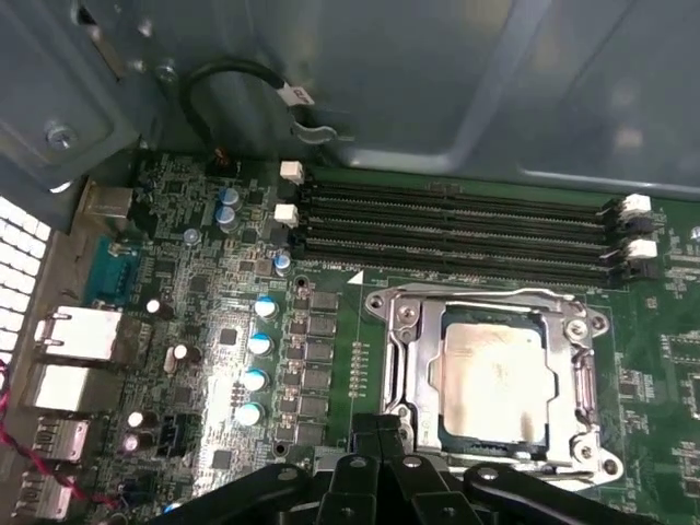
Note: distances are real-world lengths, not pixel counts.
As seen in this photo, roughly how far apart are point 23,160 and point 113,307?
0.067m

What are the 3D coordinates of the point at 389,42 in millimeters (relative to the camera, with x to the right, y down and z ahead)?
(14, -72, 137)

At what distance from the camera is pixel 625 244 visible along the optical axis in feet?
0.588

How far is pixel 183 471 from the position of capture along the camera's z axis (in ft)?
0.526

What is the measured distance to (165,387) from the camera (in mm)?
169

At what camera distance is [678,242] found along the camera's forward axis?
19.5 centimetres

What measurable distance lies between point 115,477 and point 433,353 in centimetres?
12.7

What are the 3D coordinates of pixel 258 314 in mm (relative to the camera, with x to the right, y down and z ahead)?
(-35, 19, 171)

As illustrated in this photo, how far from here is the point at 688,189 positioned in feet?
0.642

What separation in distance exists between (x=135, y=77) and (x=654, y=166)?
20.5cm

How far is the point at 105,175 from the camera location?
0.171 metres

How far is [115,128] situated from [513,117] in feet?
0.460

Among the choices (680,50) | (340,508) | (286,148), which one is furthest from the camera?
(286,148)

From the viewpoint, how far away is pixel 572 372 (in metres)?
0.170

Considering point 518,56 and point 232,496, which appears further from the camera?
point 518,56

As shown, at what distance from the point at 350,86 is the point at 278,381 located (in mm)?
115

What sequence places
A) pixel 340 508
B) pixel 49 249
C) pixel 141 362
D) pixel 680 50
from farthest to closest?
pixel 141 362 > pixel 49 249 > pixel 680 50 > pixel 340 508

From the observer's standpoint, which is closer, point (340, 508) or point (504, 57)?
point (340, 508)

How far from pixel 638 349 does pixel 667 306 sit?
2.5 centimetres

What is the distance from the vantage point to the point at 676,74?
0.442 feet

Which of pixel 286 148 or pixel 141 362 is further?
pixel 286 148

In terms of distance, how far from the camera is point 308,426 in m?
0.164

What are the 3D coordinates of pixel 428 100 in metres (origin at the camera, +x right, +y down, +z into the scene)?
(0.030, -0.063, 0.162)
